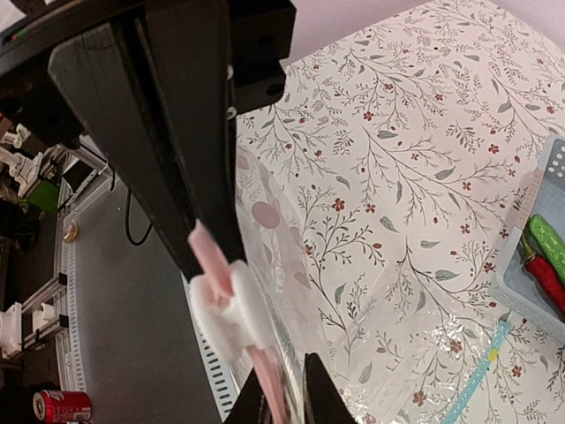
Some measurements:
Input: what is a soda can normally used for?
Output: it's used to hold a fizzy drink.
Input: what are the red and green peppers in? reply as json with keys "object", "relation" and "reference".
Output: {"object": "red and green peppers", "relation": "in", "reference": "grey-blue plastic basket"}
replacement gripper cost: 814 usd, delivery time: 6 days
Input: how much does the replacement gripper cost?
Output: the replacement gripper costs 814 usd.
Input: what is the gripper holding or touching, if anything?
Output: it's holding a thin pink strip with a white piece around it.
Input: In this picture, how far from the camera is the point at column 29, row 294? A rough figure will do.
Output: 207 cm
